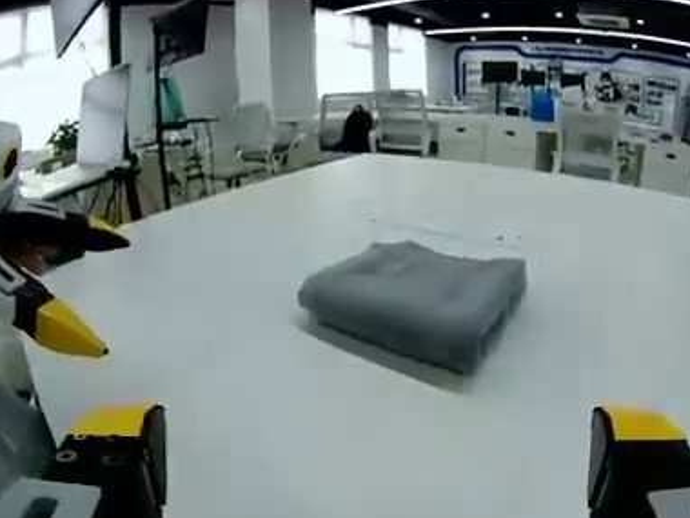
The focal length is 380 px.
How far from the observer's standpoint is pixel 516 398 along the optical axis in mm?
265

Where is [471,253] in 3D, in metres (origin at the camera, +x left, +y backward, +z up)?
(-0.177, -0.521, 0.007)

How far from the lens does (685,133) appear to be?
6.876 ft

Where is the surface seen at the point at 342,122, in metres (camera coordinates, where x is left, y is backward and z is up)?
(0.030, -3.124, 1.156)

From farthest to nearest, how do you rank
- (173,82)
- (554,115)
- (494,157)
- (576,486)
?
(554,115)
(494,157)
(173,82)
(576,486)

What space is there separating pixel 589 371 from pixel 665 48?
7200mm

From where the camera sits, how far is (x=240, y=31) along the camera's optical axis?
429.2 cm

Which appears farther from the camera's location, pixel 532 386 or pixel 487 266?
pixel 487 266

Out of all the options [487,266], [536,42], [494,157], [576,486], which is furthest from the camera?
[536,42]

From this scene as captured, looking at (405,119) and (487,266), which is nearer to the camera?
(487,266)

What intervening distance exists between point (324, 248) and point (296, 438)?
348 millimetres

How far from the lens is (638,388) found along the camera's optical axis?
0.241 metres

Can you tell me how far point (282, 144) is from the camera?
12.679 feet

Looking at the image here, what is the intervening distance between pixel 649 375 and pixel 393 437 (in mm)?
236

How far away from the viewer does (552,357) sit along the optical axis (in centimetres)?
30.1

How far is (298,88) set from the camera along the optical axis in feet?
15.047

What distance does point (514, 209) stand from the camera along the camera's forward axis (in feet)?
2.271

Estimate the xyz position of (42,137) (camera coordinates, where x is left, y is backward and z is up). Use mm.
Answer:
(3495, -3220, 1324)

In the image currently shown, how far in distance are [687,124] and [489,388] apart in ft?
11.402

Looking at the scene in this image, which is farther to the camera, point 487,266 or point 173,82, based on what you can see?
point 173,82

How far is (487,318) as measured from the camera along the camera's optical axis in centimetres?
30.8

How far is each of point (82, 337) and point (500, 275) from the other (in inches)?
14.24

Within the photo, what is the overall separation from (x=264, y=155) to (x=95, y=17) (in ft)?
10.081
